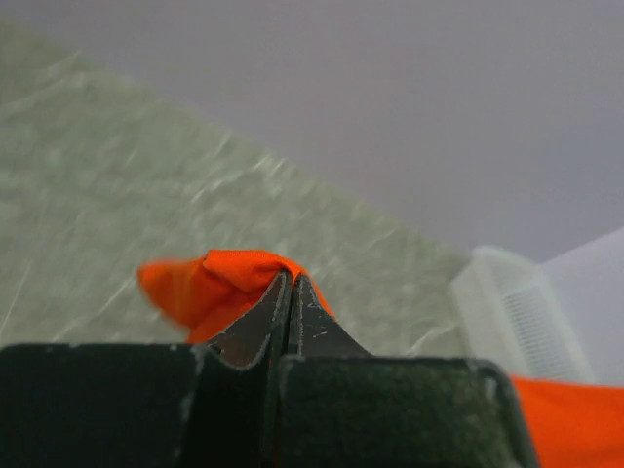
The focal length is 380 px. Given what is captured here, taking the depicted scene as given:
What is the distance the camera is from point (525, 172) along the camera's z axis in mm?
703

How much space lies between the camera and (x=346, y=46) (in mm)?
524

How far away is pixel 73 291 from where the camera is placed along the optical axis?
397 millimetres

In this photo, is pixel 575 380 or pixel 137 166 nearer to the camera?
pixel 137 166

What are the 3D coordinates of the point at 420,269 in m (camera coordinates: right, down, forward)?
(0.237, 0.071, 0.821)

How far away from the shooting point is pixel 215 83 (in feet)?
1.850

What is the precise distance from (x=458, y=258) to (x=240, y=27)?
0.684m

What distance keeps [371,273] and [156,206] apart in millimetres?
396

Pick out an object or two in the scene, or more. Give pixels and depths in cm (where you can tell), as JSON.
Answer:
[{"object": "bunched cloth", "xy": [210, 283]}, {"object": "basket", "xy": [517, 313], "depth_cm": 86.5}]

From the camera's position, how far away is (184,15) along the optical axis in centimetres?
49.1

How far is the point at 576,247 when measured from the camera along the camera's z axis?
869 millimetres

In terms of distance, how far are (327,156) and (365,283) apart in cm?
23.5

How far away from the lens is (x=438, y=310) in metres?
0.781

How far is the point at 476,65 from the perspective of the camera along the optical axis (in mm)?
546

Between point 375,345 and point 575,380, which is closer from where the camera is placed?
point 375,345

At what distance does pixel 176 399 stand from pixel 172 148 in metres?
0.603

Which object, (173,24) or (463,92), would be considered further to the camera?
(463,92)

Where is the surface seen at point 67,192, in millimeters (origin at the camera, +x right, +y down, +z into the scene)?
(-288, -52, 449)
